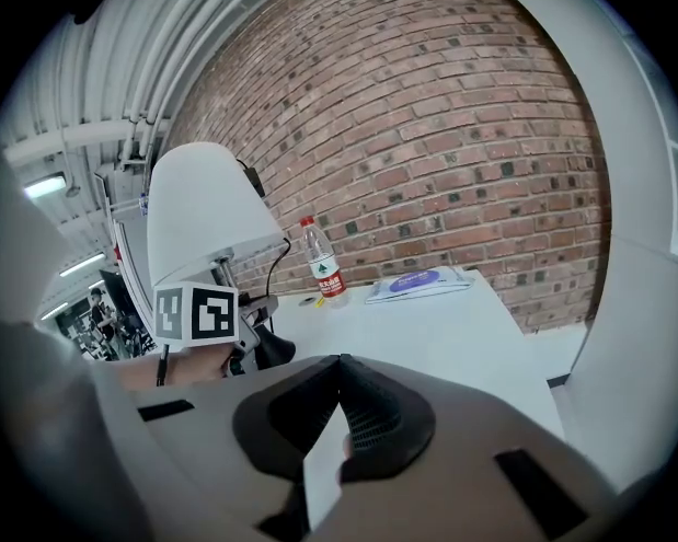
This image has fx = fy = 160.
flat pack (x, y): (414, 284)
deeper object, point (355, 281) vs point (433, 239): Point (355, 281).
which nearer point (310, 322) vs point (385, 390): Point (385, 390).
